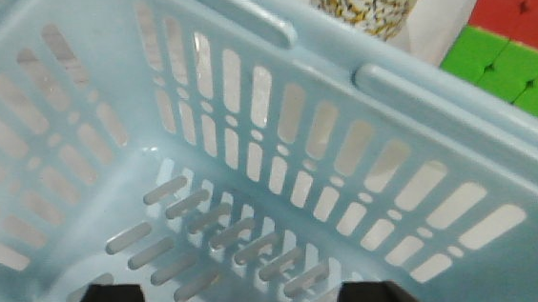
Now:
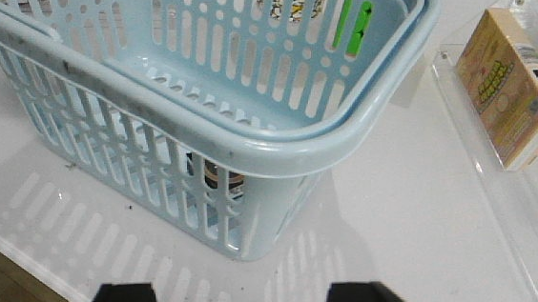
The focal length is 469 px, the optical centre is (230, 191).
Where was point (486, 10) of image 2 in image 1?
out of view
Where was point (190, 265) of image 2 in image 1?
out of view
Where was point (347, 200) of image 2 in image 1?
out of view
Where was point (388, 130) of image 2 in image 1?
hidden
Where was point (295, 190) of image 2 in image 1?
out of view
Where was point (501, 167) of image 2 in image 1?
out of view
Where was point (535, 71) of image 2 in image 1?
out of view
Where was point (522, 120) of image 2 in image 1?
out of view
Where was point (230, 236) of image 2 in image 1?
out of view
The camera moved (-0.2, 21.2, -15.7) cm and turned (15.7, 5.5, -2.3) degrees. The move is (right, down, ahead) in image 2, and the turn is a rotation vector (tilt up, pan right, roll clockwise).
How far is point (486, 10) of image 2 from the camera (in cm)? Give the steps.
In image 1: out of view, so can't triangulate
Depth ≈ 49.4 cm
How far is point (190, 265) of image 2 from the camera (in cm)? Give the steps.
In image 1: out of view, so can't triangulate
Depth ≈ 39.2 cm
